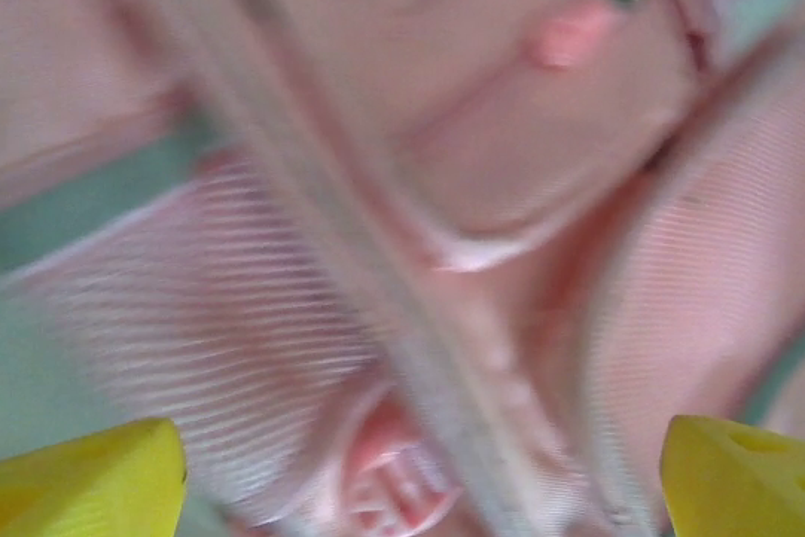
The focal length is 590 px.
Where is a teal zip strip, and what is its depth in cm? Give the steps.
Location: (40, 226)
Endpoints: (88, 173), (112, 220)
Size in the image = sqrt((112 - 88)**2 + (220 - 173)**2) = 53 px
Physical size ~ 1.0 cm
Distance from the camera = focal length * physical size / size in the image = 590 * 1.0 / 53 = 11.1 cm
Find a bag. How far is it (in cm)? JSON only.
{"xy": [533, 159], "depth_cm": 15.3}
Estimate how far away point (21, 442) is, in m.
0.141
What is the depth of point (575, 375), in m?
0.159
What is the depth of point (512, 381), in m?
0.155
